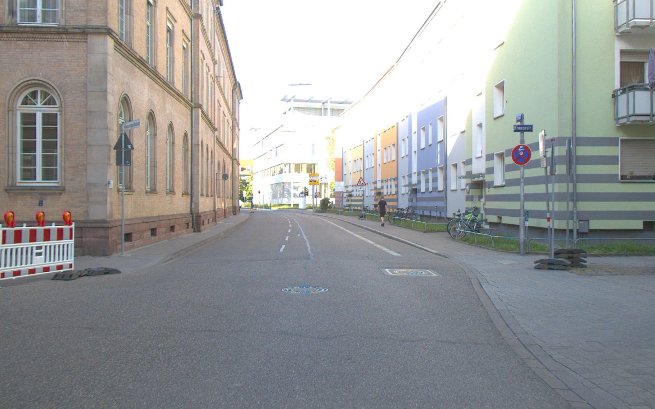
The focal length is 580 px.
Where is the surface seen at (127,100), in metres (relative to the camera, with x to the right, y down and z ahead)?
(-6.25, -3.09, 18.12)

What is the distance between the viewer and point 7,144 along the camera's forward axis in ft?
52.0

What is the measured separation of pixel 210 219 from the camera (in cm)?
3387

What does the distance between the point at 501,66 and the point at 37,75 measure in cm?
1707

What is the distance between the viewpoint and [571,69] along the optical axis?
60.4 ft

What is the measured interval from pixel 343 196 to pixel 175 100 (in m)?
51.1

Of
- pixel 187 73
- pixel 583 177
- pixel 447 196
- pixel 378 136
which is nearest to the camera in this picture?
pixel 583 177

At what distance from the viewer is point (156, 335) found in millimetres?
6535

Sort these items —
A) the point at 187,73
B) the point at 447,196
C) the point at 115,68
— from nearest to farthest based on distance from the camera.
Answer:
the point at 115,68
the point at 187,73
the point at 447,196

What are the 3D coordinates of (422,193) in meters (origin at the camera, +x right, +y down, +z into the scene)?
(6.30, -0.71, 38.46)

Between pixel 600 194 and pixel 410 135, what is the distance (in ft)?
80.4

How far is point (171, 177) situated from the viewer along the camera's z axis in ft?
80.7

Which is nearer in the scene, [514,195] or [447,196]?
[514,195]

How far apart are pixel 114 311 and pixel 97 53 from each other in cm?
1004

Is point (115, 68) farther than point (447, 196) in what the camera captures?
No

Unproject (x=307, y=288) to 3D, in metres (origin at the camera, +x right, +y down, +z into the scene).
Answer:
(-0.35, 1.36, 9.89)

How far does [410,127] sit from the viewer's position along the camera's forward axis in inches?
1672

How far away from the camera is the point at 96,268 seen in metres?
13.0

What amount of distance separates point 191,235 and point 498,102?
14.3 m

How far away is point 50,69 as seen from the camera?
15861mm

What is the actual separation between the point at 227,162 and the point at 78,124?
1544 inches

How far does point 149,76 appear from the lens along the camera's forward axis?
20348mm

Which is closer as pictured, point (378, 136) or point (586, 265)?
point (586, 265)
